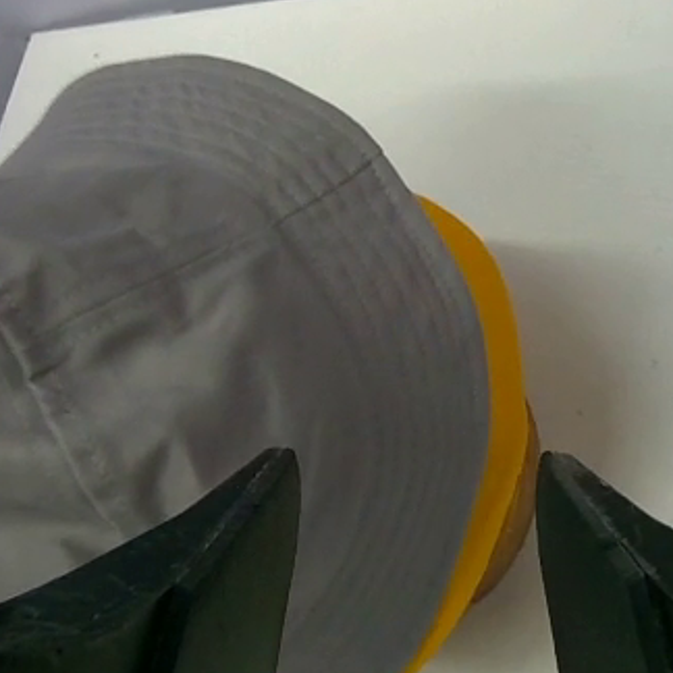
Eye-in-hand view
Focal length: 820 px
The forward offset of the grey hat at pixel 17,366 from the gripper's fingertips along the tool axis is 1.3 in.
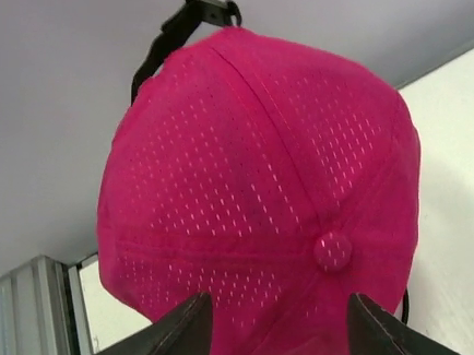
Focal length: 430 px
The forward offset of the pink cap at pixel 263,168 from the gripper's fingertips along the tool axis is 1.6 in.
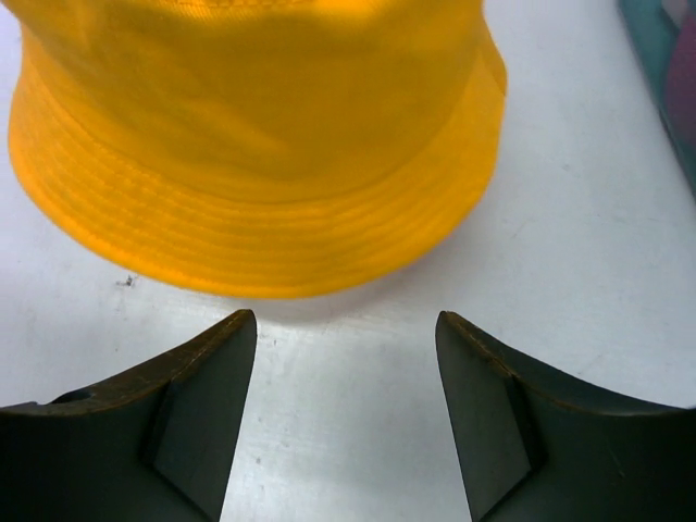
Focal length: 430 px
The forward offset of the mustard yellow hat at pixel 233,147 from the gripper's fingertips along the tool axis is 1.2 in.
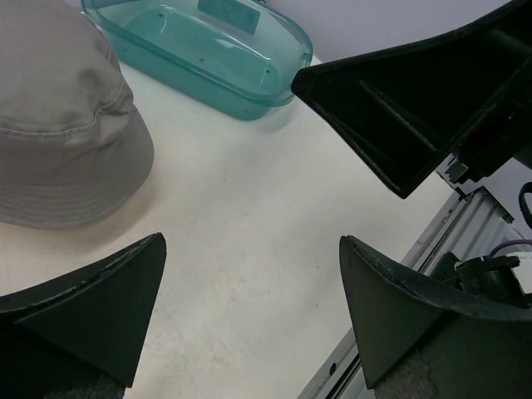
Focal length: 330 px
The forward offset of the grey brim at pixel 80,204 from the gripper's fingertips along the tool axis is 4.9 in.
